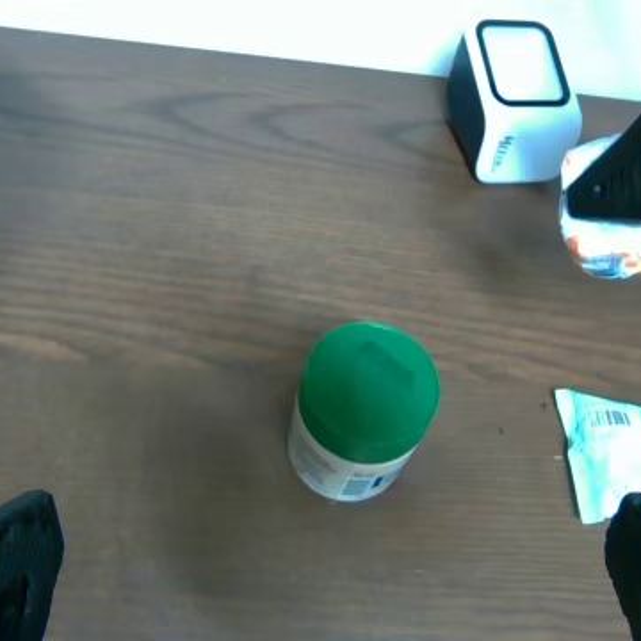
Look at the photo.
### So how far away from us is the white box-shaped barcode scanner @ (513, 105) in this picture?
18.0 inches

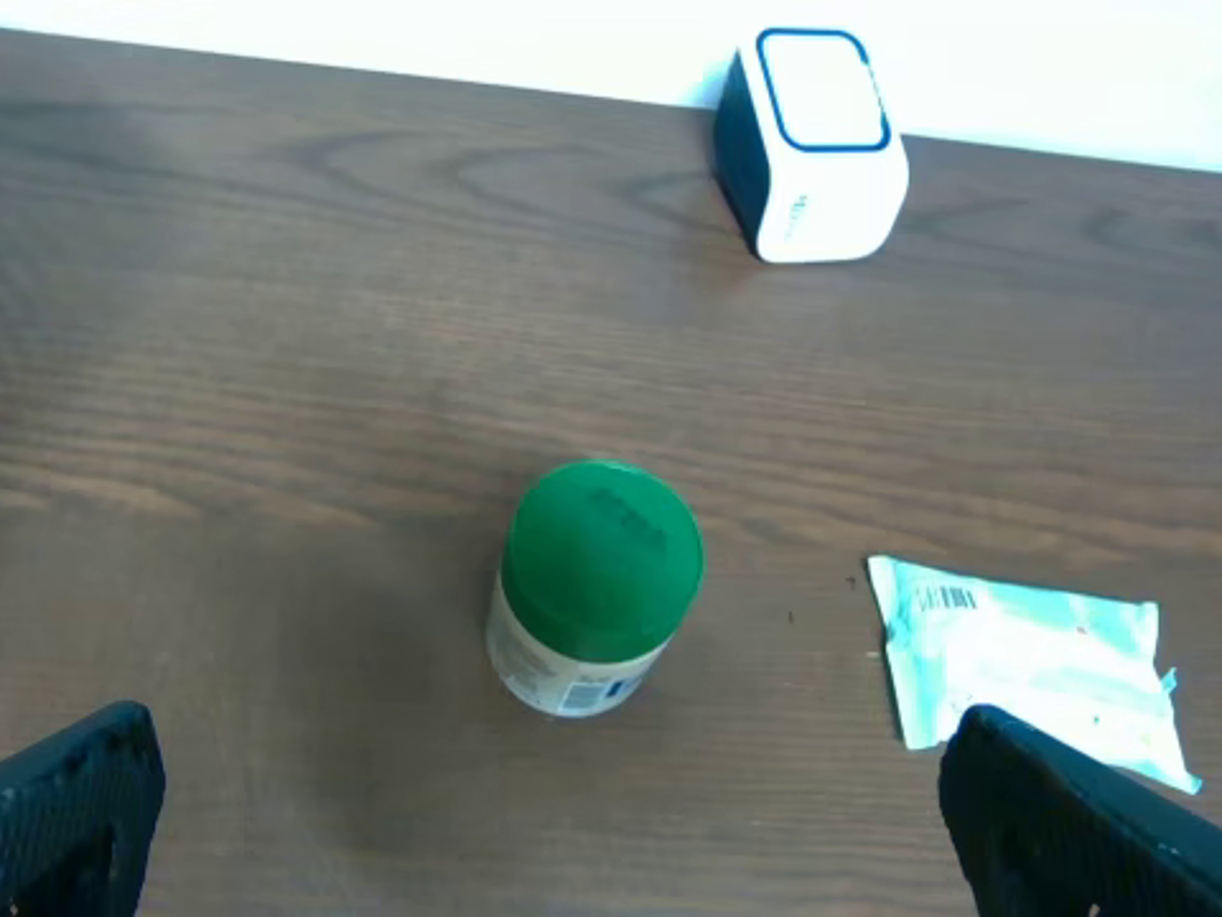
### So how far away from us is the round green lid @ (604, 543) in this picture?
10.7 inches

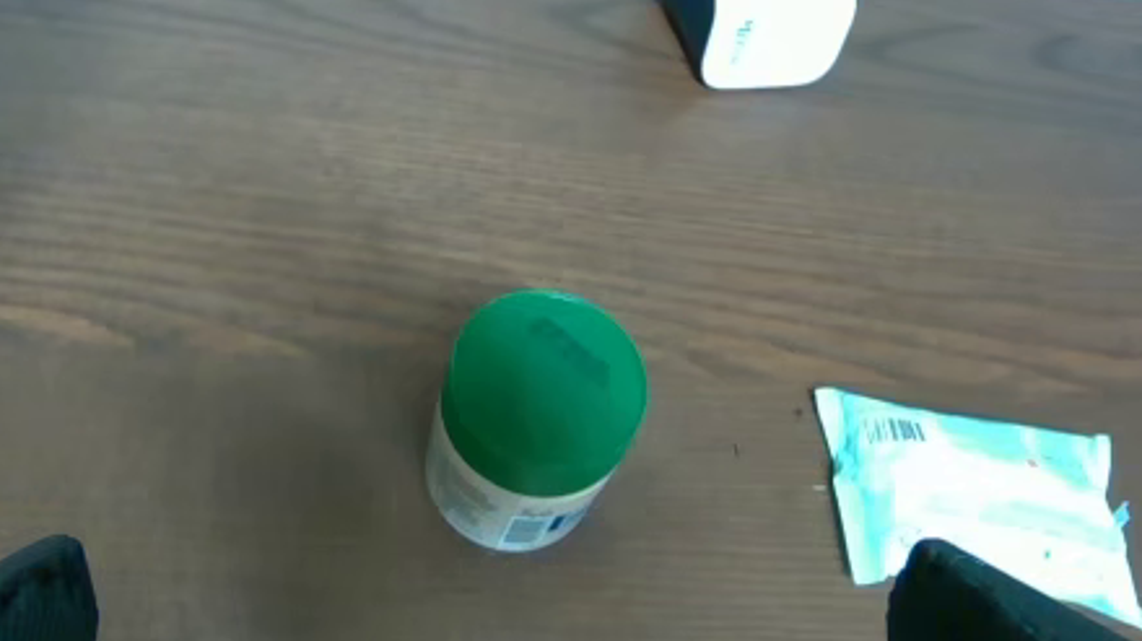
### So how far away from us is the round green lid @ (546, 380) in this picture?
10.6 inches

